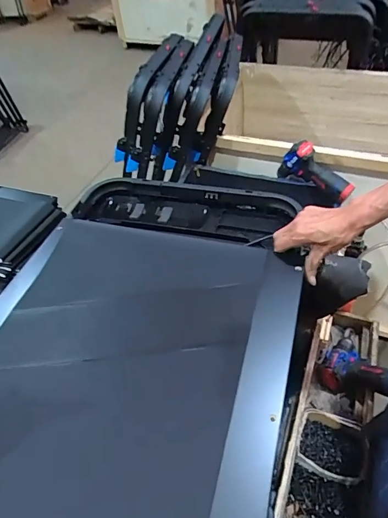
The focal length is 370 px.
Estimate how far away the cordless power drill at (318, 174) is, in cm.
102.6
